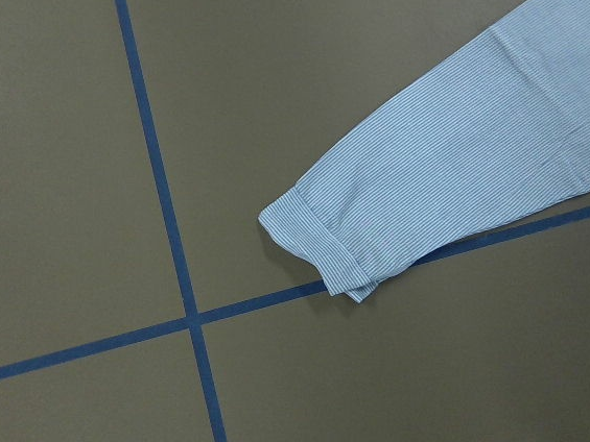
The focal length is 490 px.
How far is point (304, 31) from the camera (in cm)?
45.7
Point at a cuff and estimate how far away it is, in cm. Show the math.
Location: (292, 225)
Edges: (273, 202), (350, 291)
Span in pixels = sqrt((350 - 273)^2 + (291 - 202)^2) = 118 px
Real span ≈ 10.2 cm
Depth = focal length * real span / span in pixels = 490 * 10.2 / 118 = 42.4 cm
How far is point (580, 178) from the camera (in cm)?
45.1
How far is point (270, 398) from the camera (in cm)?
41.1
